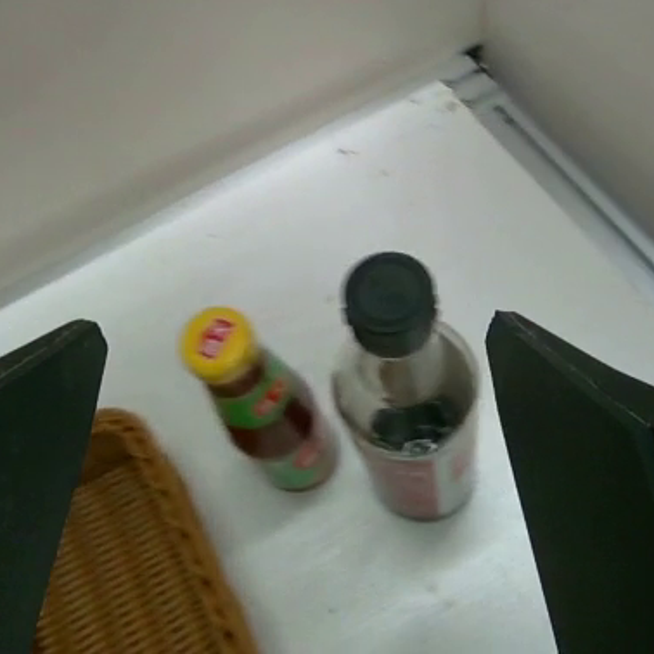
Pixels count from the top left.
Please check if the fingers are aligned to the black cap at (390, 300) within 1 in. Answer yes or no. No
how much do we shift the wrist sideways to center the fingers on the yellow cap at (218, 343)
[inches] Estimate: 1.4 in to the left.
